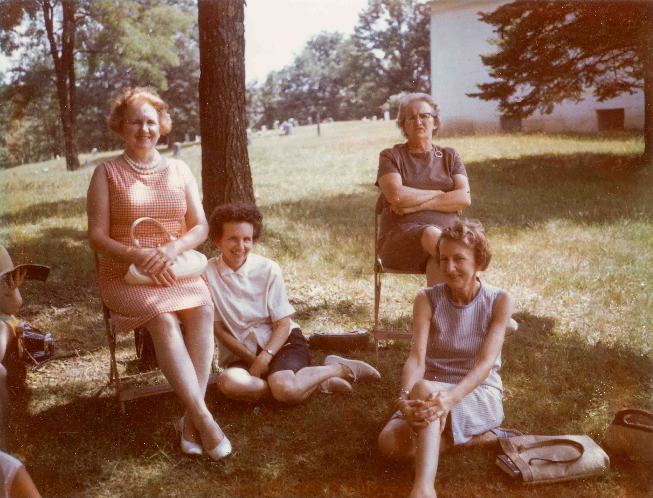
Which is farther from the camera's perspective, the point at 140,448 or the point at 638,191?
the point at 638,191

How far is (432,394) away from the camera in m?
2.48

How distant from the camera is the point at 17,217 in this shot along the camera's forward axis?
841 cm

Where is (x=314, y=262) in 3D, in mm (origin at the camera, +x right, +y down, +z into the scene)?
(-128, 139, 6141)

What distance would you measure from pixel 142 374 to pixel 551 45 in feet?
22.4

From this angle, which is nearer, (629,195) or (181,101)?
(629,195)

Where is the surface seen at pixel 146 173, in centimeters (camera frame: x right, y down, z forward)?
(-98, -41, 328)

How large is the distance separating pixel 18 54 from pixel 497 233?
9.67m

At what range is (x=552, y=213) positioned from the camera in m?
7.90

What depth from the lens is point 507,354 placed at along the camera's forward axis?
402 centimetres

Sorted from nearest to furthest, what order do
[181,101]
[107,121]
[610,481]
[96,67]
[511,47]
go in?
[610,481] → [107,121] → [511,47] → [96,67] → [181,101]

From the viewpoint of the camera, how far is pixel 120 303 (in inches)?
121

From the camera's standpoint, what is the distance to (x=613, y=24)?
22.0ft

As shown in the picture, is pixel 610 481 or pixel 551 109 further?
pixel 551 109

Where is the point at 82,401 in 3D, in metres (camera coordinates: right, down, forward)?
(-1.45, 0.91, 3.57)

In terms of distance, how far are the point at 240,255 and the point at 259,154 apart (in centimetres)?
1218

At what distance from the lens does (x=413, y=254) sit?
390cm

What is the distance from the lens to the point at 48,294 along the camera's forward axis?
17.8ft

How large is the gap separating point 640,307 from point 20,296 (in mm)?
4528

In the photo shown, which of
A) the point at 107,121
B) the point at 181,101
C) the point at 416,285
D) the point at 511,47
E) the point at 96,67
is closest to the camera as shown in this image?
the point at 107,121

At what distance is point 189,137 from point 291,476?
23.5 m

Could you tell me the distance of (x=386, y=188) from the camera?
13.1 feet

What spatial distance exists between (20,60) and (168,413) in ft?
38.5
